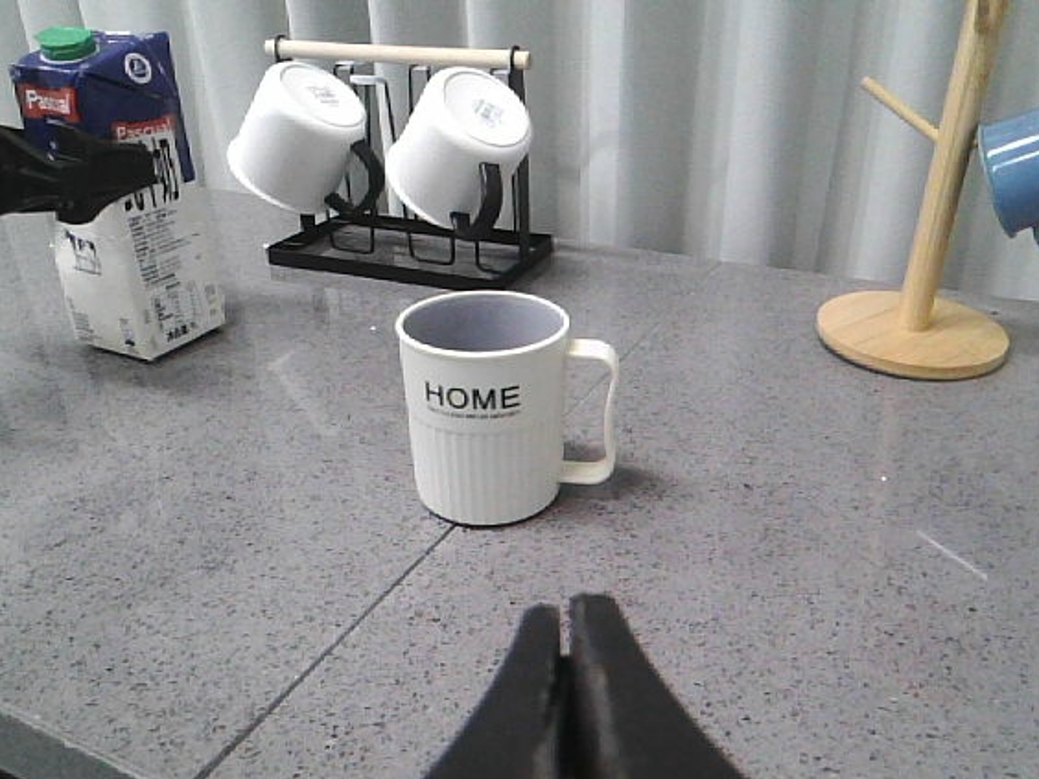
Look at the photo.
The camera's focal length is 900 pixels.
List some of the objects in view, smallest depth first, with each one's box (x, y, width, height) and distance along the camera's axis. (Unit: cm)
white mug: [396, 291, 223, 234], 40.4 cm
wooden mug tree: [816, 0, 194, 379], 63.5 cm
white mug: [385, 66, 147, 164], 65.1 cm
white mug: [227, 61, 140, 153], 69.9 cm
black metal dish rack: [267, 48, 286, 241], 85.0 cm

